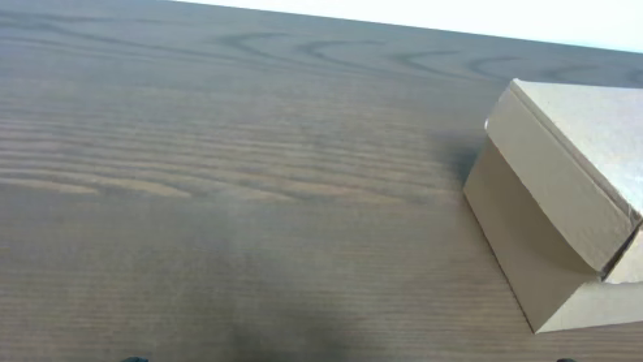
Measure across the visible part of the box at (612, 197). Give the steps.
Real size ≈ 15.7 cm
Edge pixels: (612, 89), (612, 323)
Apparent size = 323 - 89 = 234 px
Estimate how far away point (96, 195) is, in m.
0.291
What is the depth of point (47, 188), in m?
0.289
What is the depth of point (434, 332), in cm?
25.6
